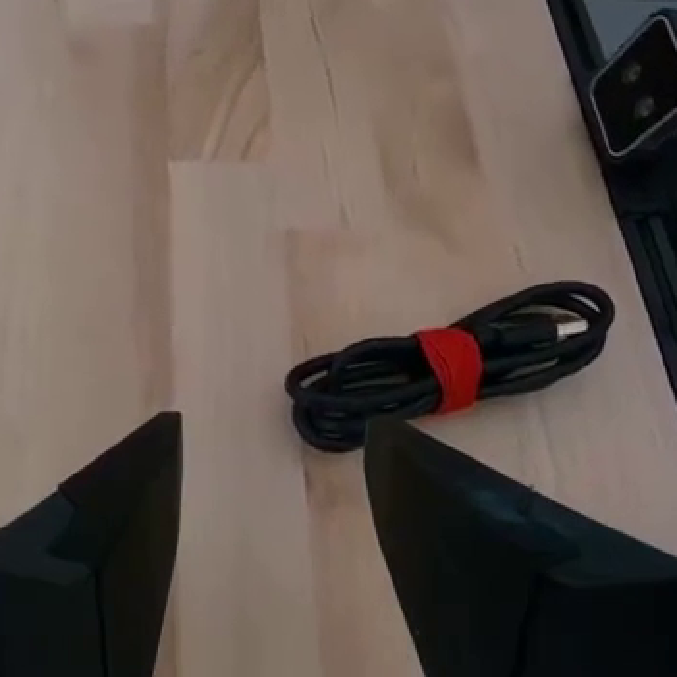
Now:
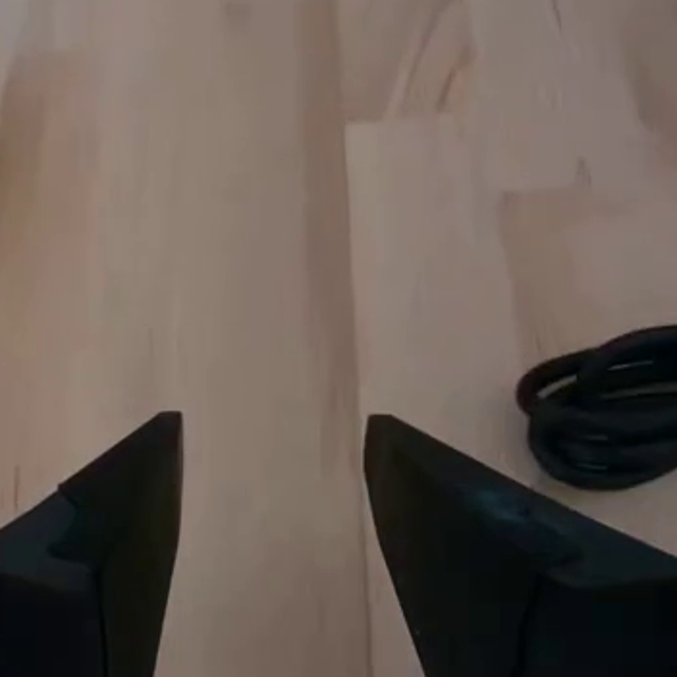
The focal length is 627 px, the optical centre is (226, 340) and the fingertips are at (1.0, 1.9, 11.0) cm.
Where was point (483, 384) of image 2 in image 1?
[263, 377]
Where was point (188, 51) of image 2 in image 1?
[32, 72]
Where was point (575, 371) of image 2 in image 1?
[327, 368]
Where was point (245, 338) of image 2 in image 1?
[77, 337]
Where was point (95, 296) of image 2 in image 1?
out of view
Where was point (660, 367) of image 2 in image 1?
[379, 366]
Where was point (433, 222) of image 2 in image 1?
[233, 249]
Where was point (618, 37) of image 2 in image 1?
[372, 121]
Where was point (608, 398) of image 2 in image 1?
[347, 387]
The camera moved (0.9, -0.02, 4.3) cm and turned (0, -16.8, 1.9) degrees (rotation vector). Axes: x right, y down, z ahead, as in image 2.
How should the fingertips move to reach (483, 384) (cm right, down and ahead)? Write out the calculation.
In image 1: (263, 377)
Lens distortion: small
Corrected for the turn = (263, 377) rotated by (0, 16.8, -1.9) degrees = (458, 375)
Disparity in x = 458 - 483 = -25 px
Pixels from centre = 458 - 226 = 232 px
Depth = (focal length · move right - pixels from centre · move ahead) / disparity = (627 · 0.9 - 232 · 4.3) / (-25) = (564.3 - 997.6) / (-25) = -433.3 / (-25) = 17.3 cm
Right of the camera = (x - centre x) · depth / focal length = (483 - 226) · 17.3 / 627 = 7.1 cm
Down from the camera = (y - centre y) · depth / focal length = (384 - 340) · 17.3 / 627 = 1.2 cm
Offset = (right, down, depth) - fingertips = (7.1, 1.2, 17.3) - (1.0, 1.9, 11.0) = (6.1, -0.7, 6.3) cm
If I closed now, would that point be between the fingertips? no
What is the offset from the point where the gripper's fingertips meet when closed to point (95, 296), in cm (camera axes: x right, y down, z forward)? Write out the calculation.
In image 1: out of view, so can't triangulate
Depth ≈ 21.8 cm
Right of the camera = (x - centre x) · depth / focal length = (95 - 226) · 21.8 / 627 = -4.6 cm
Down from the camera = (y - centre y) · depth / focal length = (296 - 340) · 21.8 / 627 = -1.5 cm
Offset = (right, down, depth) - fingertips = (-4.6, -1.5, 21.8) - (1.0, 1.9, 11.0) = (-5.6, -3.4, 10.8) cm
If I closed now, would that point be between the fingertips? no
